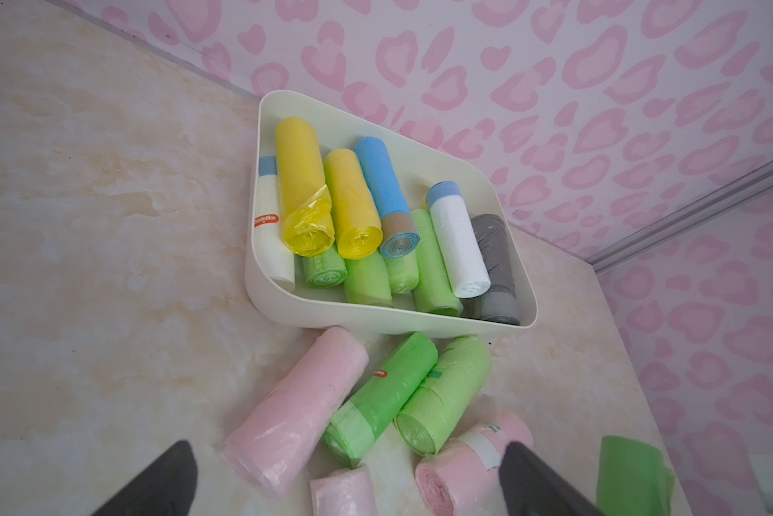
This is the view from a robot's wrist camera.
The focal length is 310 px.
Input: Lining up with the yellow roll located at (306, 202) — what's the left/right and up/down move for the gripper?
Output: Translate 39 mm left and 17 mm up.
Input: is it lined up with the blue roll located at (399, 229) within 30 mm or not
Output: No
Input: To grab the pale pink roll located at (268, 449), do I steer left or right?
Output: It's left for the pale pink roll located at (268, 449).
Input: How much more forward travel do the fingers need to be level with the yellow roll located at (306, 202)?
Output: 229 mm more.
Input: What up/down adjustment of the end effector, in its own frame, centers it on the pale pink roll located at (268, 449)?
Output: In the tool frame, the vertical correction needed to align with the pale pink roll located at (268, 449) is 114 mm down.
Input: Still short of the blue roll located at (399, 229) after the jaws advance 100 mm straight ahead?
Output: Yes
